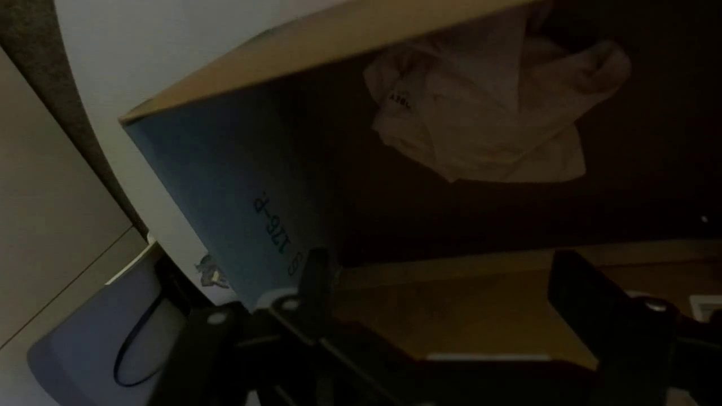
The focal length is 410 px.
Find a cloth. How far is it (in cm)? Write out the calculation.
Position in the image: (475, 116)
Endpoints: (374, 120), (625, 79)
Span in pixels = sqrt((625 - 374)^2 + (120 - 79)^2) = 254 px
Real span: about 25.4 cm
Distance = focal length * real span / span in pixels = 410 * 25.4 / 254 = 41.0 cm
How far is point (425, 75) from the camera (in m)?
0.43
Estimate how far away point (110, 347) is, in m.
0.95
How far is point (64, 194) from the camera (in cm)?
167.0
